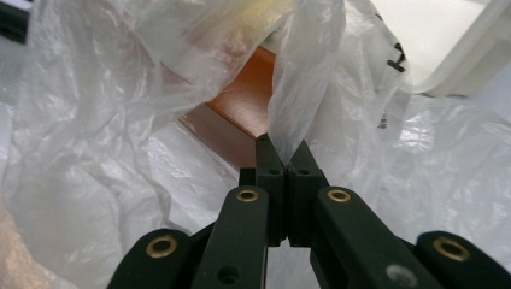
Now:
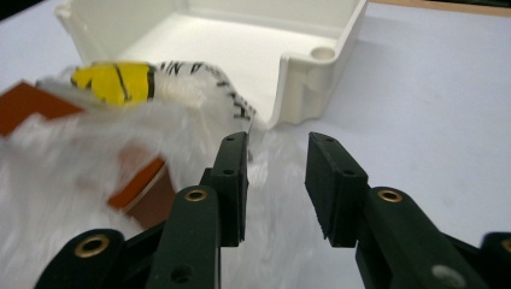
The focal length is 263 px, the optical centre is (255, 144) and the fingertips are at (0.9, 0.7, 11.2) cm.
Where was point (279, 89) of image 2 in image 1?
[457, 49]
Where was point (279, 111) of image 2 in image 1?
[444, 76]
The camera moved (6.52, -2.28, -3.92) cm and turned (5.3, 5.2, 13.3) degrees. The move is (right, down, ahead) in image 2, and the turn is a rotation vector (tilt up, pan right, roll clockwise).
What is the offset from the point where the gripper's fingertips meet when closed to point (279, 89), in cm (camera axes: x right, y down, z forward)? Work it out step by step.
Match in image 1: (457, 49)
Lens distortion: small
With the camera's turn undone = (457, 49) rotated by (-5.3, -5.2, -13.3) degrees = (394, 43)
Shift in x = 394 - 279 = 115 px
Pixels from centre = 394 - 255 = 139 px
Depth = (focal length · move right - pixels from centre · move ahead) / shift = (263 · 6.52 - 139 · (-3.92)) / 115 = (1714.76 - (-544.88)) / 115 = 2259.64 / 115 = 19.6 cm
Right of the camera = (x - centre x) · depth / focal length = (279 - 255) · 19.6 / 263 = 1.8 cm
Down from the camera = (y - centre y) · depth / focal length = (89 - 144) · 19.6 / 263 = -4.1 cm
Offset = (right, down, depth) - fingertips = (1.8, -4.1, 19.6) - (0.9, 0.7, 11.2) = (0.9, -4.8, 8.4) cm
Between the fingers? no
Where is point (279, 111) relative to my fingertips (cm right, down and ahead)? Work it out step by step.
Match in image 1: (444, 76)
Lens distortion: small
With the camera's turn undone = (444, 76) rotated by (-5.3, -5.2, -13.3) degrees = (390, 69)
Shift in x = 390 - 279 = 111 px
Pixels from centre = 390 - 255 = 135 px
Depth = (focal length · move right - pixels from centre · move ahead) / shift = (263 · 6.52 - 135 · (-3.92)) / 111 = (1714.76 - (-529.2)) / 111 = 2243.96 / 111 = 20.2 cm
Right of the camera = (x - centre x) · depth / focal length = (279 - 255) · 20.2 / 263 = 1.8 cm
Down from the camera = (y - centre y) · depth / focal length = (111 - 144) · 20.2 / 263 = -2.5 cm
Offset = (right, down, depth) - fingertips = (1.8, -2.5, 20.2) - (0.9, 0.7, 11.2) = (0.9, -3.2, 9.0) cm
Between the fingers? no
